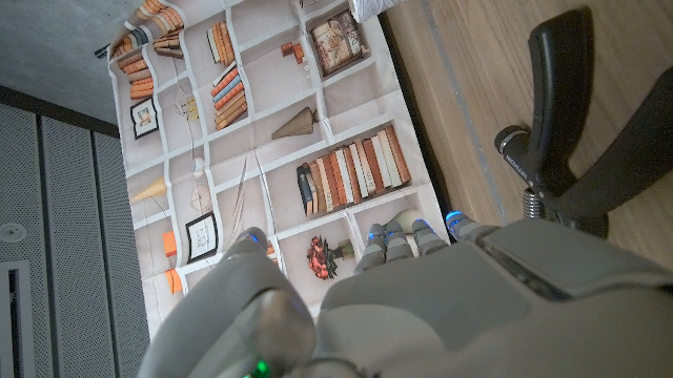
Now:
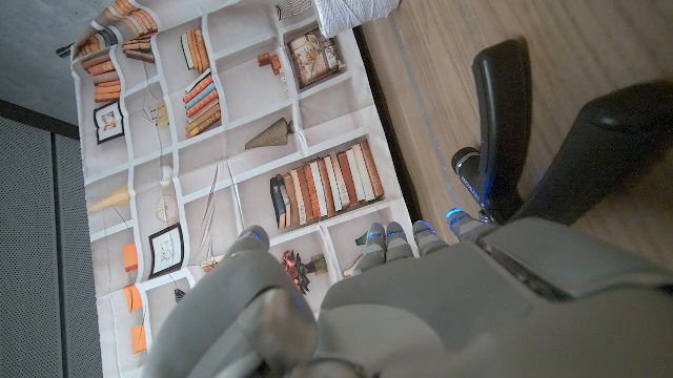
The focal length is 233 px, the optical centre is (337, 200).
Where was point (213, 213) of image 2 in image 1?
[244, 202]
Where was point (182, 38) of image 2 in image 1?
[208, 32]
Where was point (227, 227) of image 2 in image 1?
[257, 214]
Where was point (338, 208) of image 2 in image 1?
[364, 194]
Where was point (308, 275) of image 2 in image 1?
[336, 260]
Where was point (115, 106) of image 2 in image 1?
[149, 102]
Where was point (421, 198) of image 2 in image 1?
[450, 183]
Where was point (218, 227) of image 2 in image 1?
[248, 214]
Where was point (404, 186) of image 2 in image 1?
[431, 171]
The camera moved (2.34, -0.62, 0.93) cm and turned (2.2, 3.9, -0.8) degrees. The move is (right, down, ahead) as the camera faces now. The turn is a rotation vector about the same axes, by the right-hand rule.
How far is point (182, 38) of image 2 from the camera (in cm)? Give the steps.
Match in image 1: (208, 32)
Lens distortion: small, but non-square pixels can throw off triangulation
Estimated depth ≈ 67.3 cm
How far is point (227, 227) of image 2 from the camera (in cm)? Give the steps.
Match in image 1: (257, 214)
Lens distortion: small
With the camera's turn undone = (257, 214) rotated by (-2.2, -3.9, 0.8) degrees = (238, 222)
Disparity in x = 238 − 227 = 11 px
Pixels from centre = 238 − 337 = -99 px
Depth = (focal length × move right − pixels from centre × move ahead) / disparity = (233 × 2.34 − (-99) × 0.93) / 11 = (545.22 − (-92.07)) / 11 = 637.29 / 11 = 57.9 cm
